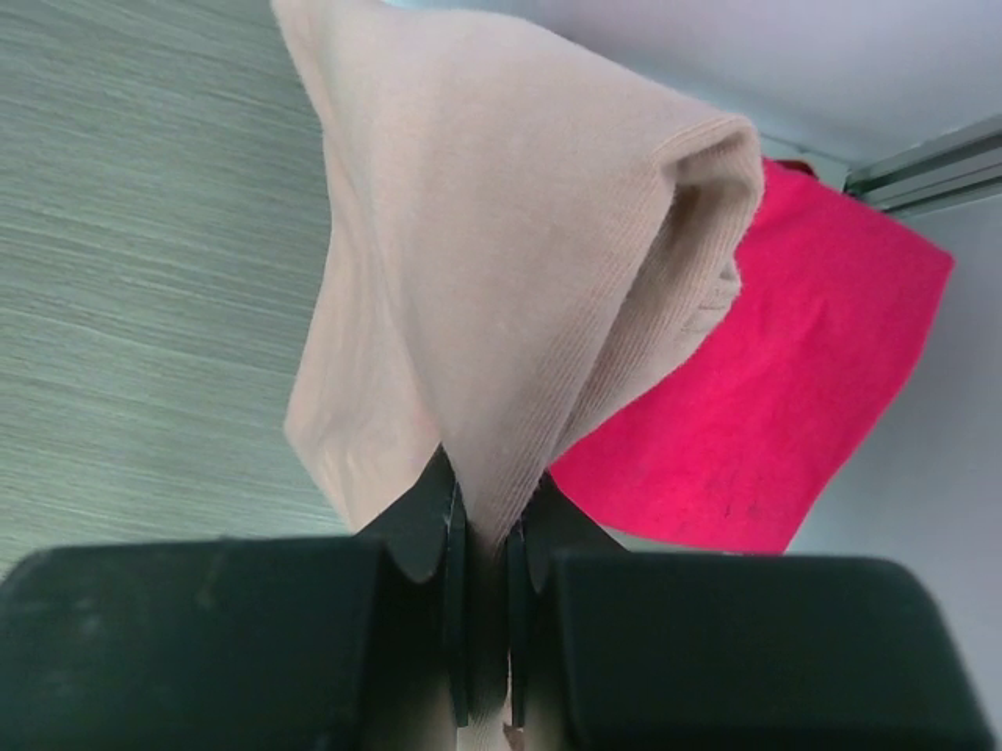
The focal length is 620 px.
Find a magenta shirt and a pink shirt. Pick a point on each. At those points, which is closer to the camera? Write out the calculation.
Magenta shirt: pixel (783, 391), depth ~ 31.2 cm
Pink shirt: pixel (517, 282), depth ~ 10.4 cm
Compare the depths: 10.4 < 31.2
Answer: pink shirt
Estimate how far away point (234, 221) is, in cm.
33.6
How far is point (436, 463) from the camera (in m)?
0.117
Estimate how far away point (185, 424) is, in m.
0.337
